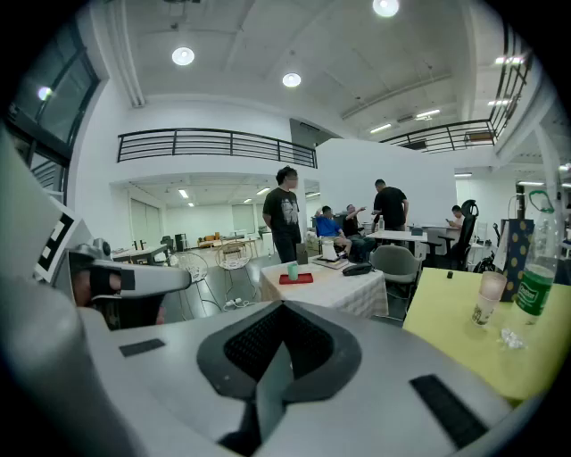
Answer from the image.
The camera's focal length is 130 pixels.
| range delta the surface at (x=272, y=135) minus the cup at (x=292, y=271) | 2.98 m |
| the office chair at (x=396, y=267) distance to camera | 0.87 m |
| spatial distance the cup at (x=292, y=271) to the office chair at (x=396, y=267) | 0.85 m |
| more distant: the surface at (x=263, y=141) or the surface at (x=391, y=201) | the surface at (x=263, y=141) |
| the surface at (x=342, y=170) distance from lens | 3.65 m |
| the surface at (x=286, y=151) depth estimate | 4.02 m |
